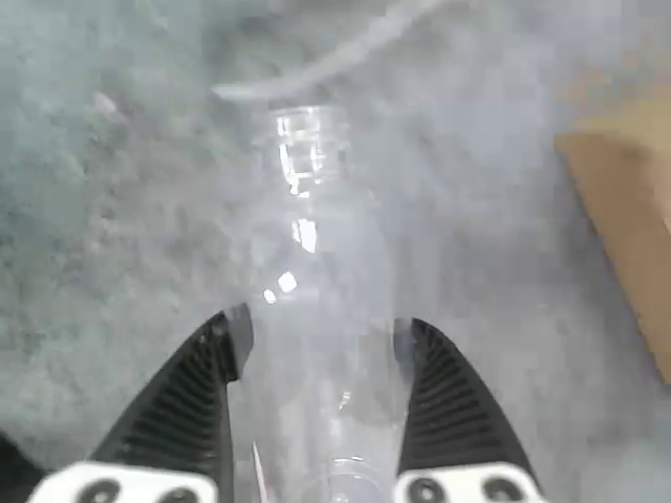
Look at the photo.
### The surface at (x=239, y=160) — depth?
approximately 0.177 m

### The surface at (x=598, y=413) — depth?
approximately 0.221 m

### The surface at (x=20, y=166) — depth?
approximately 0.175 m

